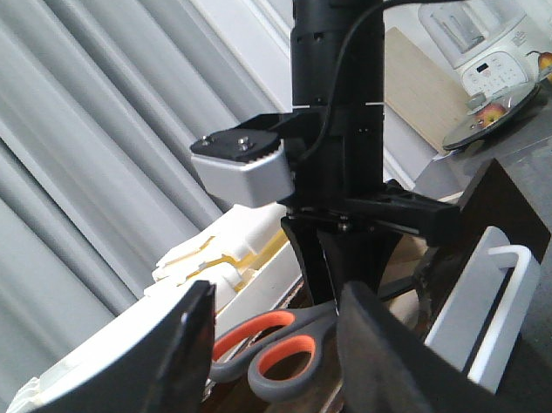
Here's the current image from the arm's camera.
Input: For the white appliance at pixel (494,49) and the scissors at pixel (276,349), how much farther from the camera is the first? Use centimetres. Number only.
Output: 88.6
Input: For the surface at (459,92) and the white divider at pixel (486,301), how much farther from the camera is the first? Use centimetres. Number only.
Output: 107.7
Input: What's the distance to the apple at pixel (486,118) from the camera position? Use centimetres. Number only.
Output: 102.1
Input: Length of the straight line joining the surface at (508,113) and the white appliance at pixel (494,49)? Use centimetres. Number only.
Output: 27.0
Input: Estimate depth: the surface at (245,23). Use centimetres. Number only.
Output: 108.9
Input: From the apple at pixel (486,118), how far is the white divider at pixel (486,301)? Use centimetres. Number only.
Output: 88.5
